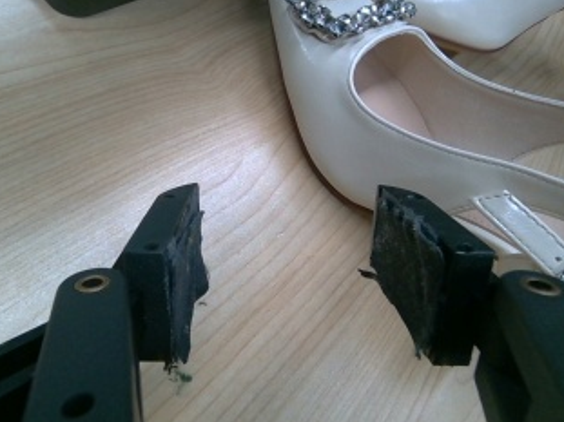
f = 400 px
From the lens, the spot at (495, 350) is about 0.073 meters away.
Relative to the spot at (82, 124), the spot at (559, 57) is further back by 0.187 meters.
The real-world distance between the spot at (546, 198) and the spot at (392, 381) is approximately 0.086 meters.
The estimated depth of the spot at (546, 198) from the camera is 0.123 meters.
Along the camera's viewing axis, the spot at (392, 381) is 0.157 meters out.
